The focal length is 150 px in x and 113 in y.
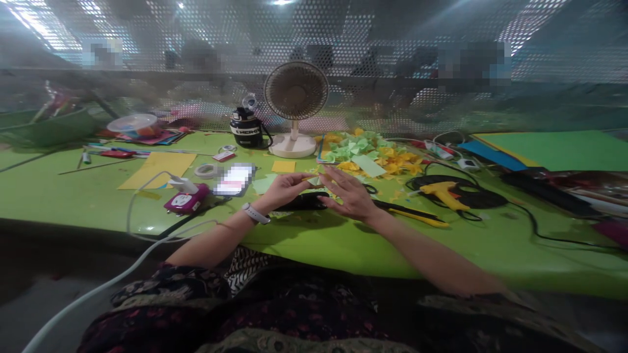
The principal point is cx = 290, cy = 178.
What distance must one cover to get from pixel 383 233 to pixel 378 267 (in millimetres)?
79

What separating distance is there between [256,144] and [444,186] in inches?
23.56

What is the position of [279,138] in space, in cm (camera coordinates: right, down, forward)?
(-4.5, -21.2, 61.6)

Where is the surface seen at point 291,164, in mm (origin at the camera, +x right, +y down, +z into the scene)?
(7, -66, 533)

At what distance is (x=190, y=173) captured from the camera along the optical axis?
482 millimetres

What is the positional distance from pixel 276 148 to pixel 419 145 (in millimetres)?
583

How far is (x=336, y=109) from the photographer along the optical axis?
1009 millimetres

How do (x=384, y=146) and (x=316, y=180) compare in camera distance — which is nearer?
(x=316, y=180)

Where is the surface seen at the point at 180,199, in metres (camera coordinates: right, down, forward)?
(-0.260, 0.068, 0.362)

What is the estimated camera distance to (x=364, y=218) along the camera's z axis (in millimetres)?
286

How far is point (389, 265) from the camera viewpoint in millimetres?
275

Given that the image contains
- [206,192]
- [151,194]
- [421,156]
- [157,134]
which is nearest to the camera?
[151,194]

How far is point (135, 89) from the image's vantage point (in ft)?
3.481

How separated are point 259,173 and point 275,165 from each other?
0.069 metres

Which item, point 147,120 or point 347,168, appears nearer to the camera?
point 347,168

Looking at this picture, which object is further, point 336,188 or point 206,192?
point 206,192

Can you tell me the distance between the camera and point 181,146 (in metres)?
0.617

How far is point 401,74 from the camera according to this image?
5.282ft

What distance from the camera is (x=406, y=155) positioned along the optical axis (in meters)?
0.547

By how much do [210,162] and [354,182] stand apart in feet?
1.559

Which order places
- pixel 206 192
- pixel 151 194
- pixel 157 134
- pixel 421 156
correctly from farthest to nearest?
pixel 157 134 → pixel 421 156 → pixel 206 192 → pixel 151 194

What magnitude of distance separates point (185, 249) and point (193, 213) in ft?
0.438

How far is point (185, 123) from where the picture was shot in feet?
2.426
